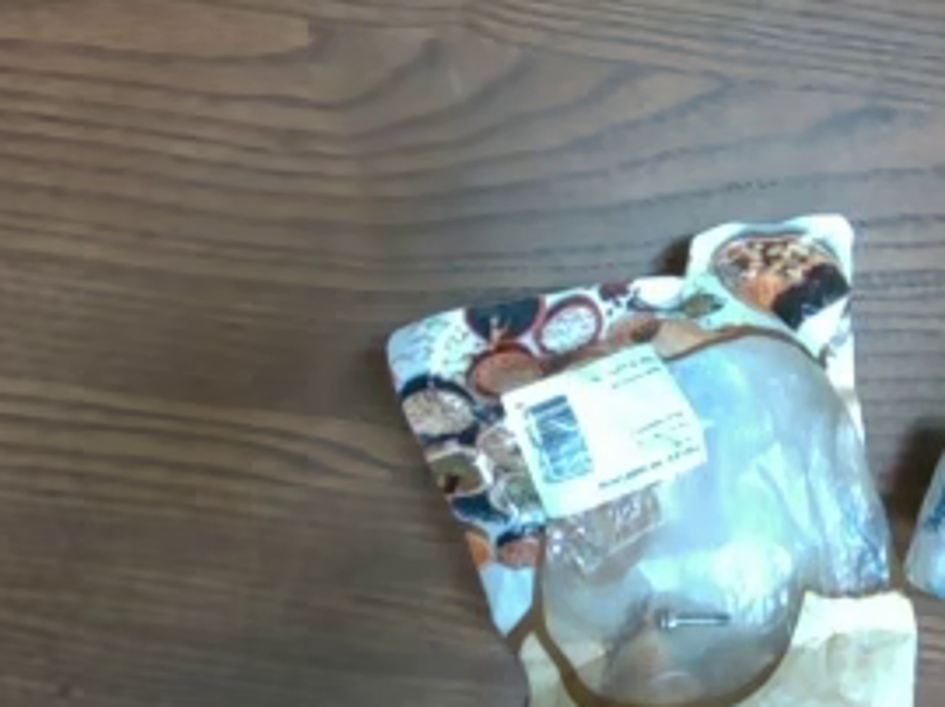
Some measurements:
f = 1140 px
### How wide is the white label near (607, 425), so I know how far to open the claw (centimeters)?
4.7 cm.

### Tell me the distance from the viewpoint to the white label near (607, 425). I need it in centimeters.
31.7 cm.

